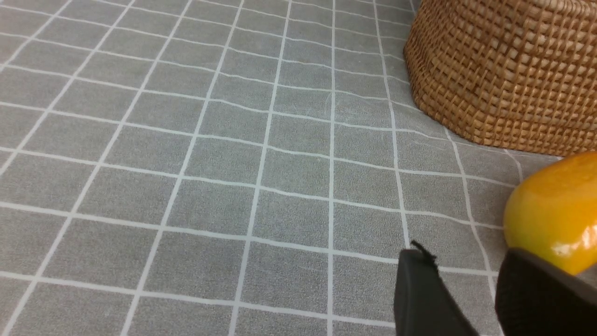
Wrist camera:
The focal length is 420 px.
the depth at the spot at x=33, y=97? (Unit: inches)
11.5 inches.
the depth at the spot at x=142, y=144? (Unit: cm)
27.8 centimetres.
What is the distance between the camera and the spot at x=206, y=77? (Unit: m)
0.341 metres.
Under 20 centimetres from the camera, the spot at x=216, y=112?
No.
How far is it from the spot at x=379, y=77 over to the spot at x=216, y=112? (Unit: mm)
158 millimetres.
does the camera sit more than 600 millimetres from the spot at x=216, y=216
No.
